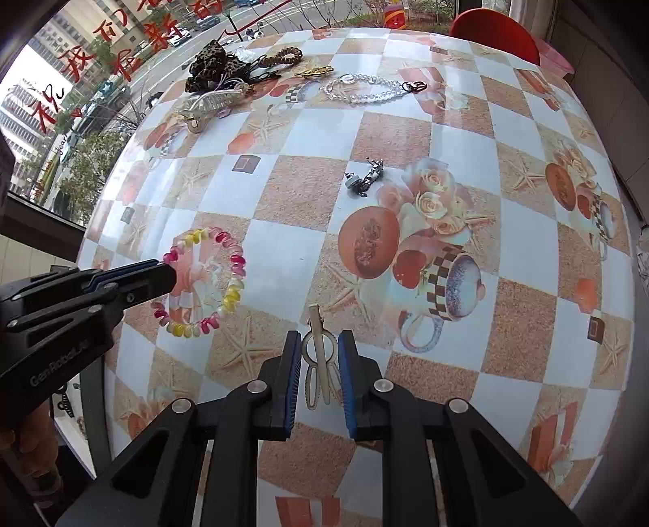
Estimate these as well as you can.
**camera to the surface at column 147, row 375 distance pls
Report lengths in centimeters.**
It's roughly 18.7 cm from the lens.

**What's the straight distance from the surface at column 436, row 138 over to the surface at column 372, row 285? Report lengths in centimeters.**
Just about 14.1 cm.

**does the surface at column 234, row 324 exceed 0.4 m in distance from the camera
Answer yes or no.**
no

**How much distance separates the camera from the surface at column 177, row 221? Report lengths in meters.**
About 0.215 m from the camera.

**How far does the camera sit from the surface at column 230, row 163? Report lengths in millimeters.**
Roughly 215 mm from the viewpoint.

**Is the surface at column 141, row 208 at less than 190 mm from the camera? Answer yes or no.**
no

